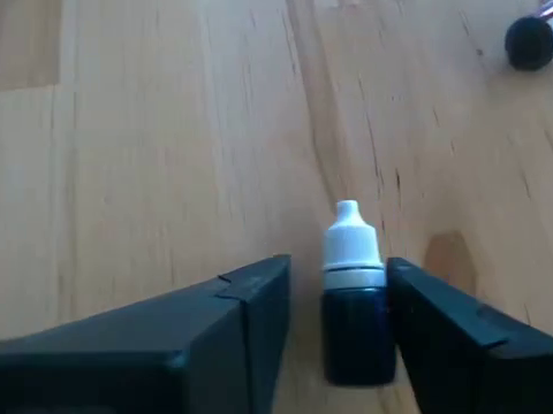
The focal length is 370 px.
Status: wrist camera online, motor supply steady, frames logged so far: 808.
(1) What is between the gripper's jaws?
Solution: A small dark bottle with a white top
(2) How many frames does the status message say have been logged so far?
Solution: The status message says 808 frames have been logged.
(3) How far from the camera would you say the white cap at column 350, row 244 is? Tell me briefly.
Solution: Somewhere near 9.0cm.
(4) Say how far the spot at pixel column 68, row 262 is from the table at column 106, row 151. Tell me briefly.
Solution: Around 3.4cm.
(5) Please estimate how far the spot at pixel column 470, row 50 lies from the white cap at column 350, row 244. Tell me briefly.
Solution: Estimated: 9.0cm.
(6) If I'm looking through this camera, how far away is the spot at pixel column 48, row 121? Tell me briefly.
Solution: Somewhere near 12.0cm.
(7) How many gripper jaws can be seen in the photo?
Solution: There are two gripper jaws in view.
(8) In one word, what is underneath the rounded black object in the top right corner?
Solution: Table
